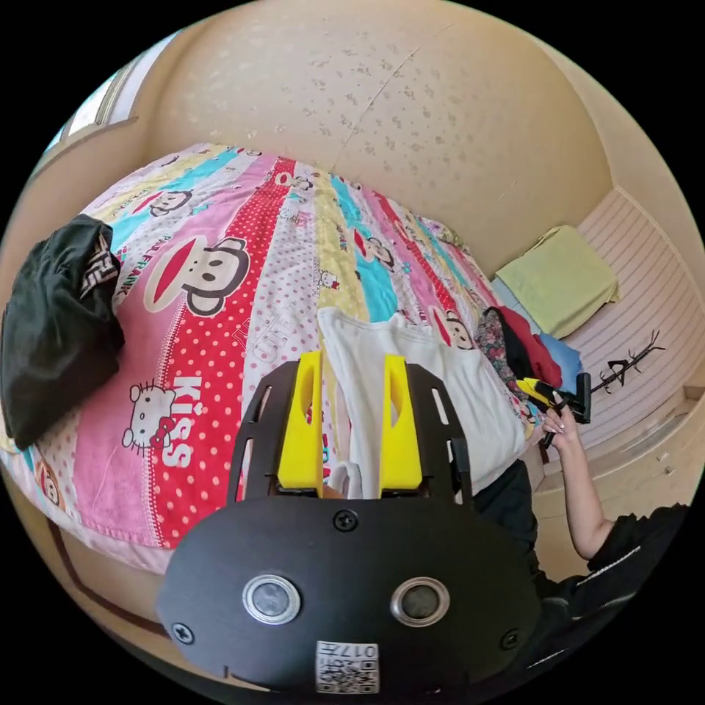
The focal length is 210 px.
Which has the larger depth value, the surface at (263, 242) or the surface at (373, 251)?
The surface at (373, 251)
Which of the two, the surface at (213, 213) or the surface at (526, 271), is further from the camera?
The surface at (526, 271)
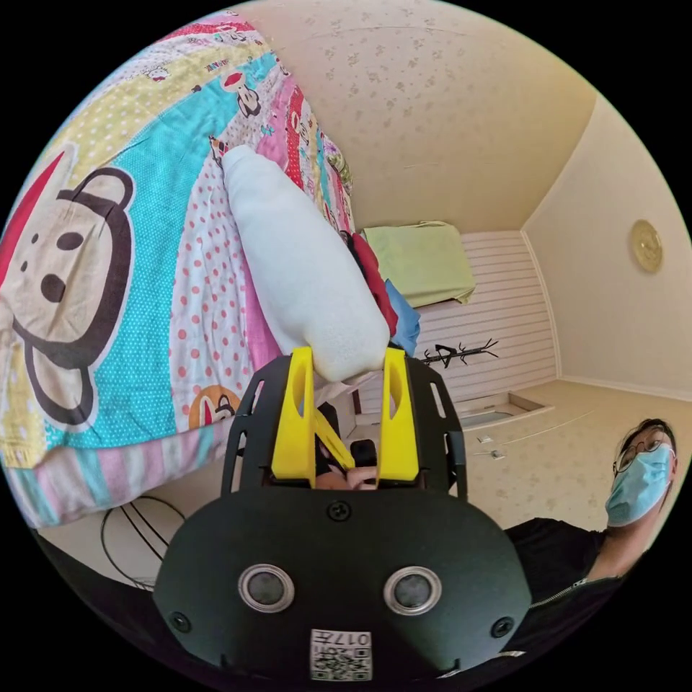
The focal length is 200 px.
Which has the larger depth value, the surface at (413, 224) or the surface at (481, 198)?
The surface at (413, 224)
Which of the two, the surface at (203, 213) or the surface at (516, 259), is further from the camera?
The surface at (516, 259)
